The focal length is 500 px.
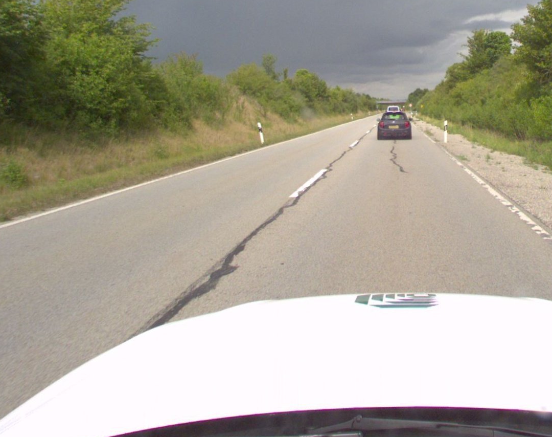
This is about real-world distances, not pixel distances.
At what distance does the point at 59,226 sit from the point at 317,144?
52.0 ft

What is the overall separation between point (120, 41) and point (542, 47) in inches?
737

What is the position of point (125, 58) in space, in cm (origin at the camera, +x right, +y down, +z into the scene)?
(-543, -589, 1921)

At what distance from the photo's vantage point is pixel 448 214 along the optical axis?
6.92 metres

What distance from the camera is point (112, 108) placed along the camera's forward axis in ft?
62.2

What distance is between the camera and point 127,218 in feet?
26.6

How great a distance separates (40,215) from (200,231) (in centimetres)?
330

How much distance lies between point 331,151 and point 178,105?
1009 cm

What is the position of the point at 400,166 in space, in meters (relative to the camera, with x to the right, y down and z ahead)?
(3.30, -1.28, 12.85)

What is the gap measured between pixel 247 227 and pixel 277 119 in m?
37.4

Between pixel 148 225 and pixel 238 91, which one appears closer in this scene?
pixel 148 225

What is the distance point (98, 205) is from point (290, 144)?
14376 millimetres

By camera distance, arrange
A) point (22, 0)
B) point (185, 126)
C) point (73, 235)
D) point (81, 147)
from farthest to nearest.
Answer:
point (185, 126)
point (81, 147)
point (22, 0)
point (73, 235)

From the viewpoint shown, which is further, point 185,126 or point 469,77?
point 469,77

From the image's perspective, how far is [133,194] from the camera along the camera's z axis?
10.5m

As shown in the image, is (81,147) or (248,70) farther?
(248,70)

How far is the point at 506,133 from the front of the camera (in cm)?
2242

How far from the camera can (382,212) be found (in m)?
7.42

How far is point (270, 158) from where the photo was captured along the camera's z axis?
655 inches

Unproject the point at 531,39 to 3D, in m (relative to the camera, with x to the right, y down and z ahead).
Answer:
(12.30, -8.28, 21.10)

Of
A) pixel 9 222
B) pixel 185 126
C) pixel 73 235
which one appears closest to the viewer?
pixel 73 235

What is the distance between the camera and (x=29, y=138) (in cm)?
1566

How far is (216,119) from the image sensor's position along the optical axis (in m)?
29.9
